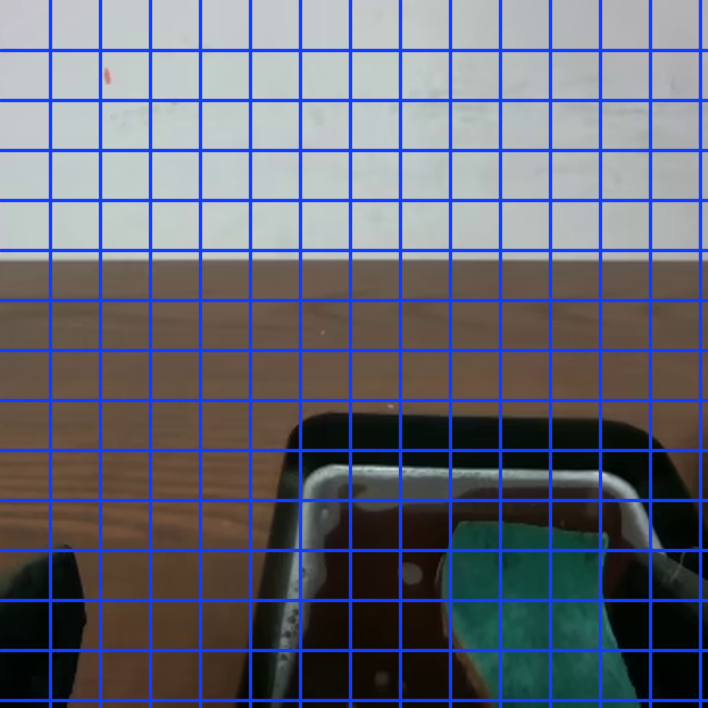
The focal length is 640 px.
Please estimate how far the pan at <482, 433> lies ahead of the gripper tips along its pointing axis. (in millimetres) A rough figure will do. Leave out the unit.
216
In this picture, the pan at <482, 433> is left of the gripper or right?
right
